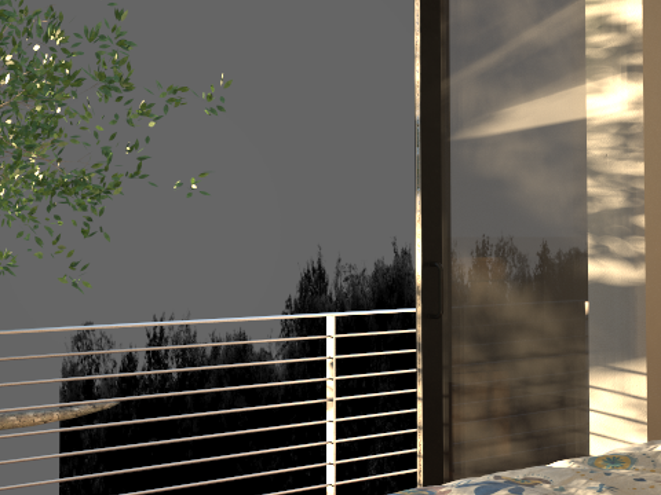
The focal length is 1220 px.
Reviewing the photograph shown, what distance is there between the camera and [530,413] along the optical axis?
3976 mm

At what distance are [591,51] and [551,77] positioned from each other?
9.5 inches

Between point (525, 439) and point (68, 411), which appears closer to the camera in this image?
point (525, 439)

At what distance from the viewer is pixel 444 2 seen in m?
3.71

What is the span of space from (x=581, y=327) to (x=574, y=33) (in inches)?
39.1

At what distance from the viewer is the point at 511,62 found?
3.91 meters

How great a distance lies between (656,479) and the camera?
8.31 ft

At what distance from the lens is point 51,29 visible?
6.96m

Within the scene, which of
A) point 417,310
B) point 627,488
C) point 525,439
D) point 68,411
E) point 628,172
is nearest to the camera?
point 627,488

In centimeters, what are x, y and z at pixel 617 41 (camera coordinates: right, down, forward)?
(100, -72, 429)

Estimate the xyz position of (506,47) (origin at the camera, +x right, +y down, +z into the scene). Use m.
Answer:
(0.56, -0.64, 3.90)

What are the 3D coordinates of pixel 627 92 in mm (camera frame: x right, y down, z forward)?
(1042, -546, 4323)

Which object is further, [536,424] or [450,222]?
[536,424]

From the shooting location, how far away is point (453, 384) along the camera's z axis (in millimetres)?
3736

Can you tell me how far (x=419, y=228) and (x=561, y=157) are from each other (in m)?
0.71

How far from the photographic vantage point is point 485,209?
383 cm

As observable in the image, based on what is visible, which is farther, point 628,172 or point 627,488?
point 628,172

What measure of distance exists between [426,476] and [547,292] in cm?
78

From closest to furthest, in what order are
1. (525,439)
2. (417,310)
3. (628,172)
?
(417,310)
(525,439)
(628,172)

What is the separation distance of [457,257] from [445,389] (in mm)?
402

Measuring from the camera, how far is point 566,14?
4.10 meters

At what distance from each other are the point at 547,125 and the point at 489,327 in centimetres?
71

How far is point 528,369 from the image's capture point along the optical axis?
3966 mm
